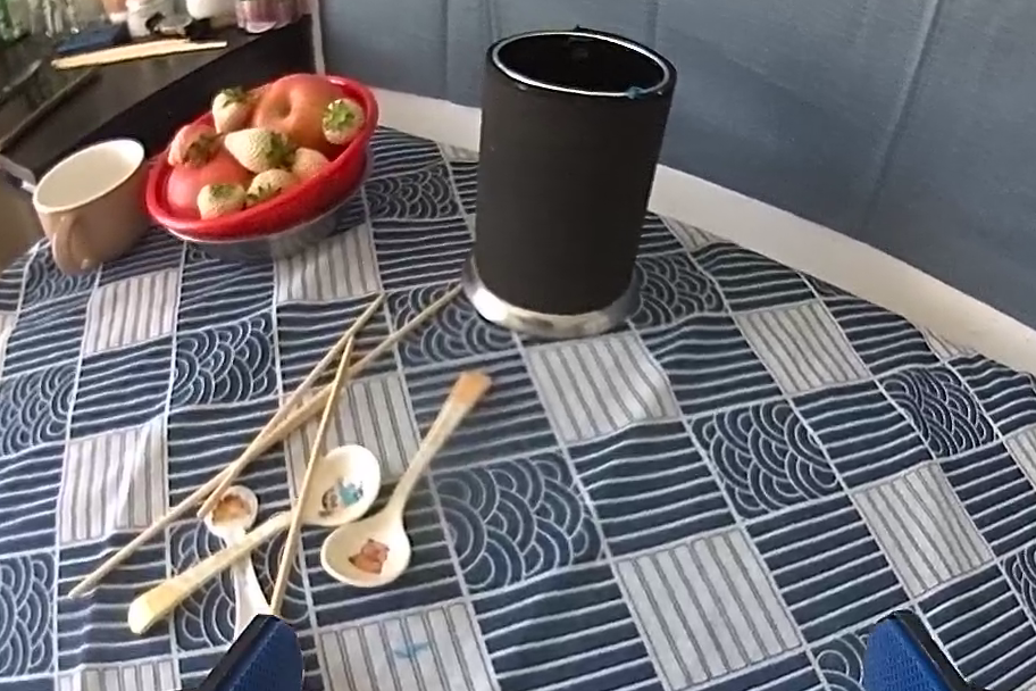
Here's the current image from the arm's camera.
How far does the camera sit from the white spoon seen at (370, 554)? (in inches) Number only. 12.9
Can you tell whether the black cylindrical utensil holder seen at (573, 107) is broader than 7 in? No
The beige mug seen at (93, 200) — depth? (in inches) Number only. 15.6
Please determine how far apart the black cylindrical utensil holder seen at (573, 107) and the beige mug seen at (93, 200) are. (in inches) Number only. 13.8
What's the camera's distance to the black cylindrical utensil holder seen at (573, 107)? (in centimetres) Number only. 32.1
